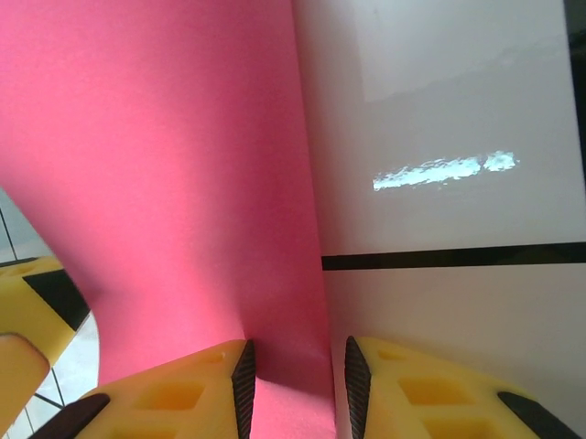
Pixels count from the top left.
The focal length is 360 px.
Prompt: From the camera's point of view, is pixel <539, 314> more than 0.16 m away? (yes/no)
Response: No.

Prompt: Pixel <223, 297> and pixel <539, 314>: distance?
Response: 0.080 m.

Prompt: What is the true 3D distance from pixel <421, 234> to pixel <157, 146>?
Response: 0.075 m.

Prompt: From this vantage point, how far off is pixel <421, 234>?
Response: 0.081 m.

